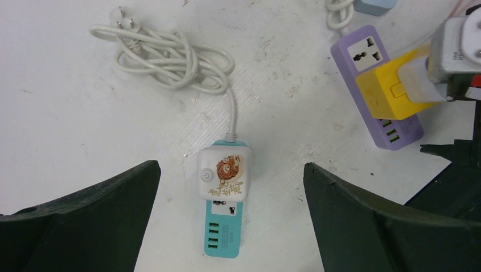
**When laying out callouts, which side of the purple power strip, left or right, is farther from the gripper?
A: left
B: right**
B

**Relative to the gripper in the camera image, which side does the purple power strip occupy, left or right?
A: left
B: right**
B

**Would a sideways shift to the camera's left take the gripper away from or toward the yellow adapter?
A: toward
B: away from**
B

